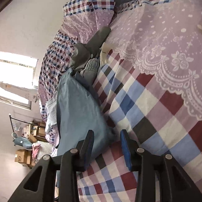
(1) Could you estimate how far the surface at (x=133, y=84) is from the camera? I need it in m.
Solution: Approx. 0.125 m
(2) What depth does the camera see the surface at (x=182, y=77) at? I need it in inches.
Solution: Approx. 2.6 in
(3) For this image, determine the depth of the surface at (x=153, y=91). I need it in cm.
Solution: Approx. 9.6 cm
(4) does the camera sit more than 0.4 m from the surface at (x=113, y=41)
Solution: No
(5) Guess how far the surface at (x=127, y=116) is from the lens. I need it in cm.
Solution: Approx. 12.5 cm
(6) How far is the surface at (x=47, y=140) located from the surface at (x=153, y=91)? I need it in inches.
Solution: Approx. 43.7 in
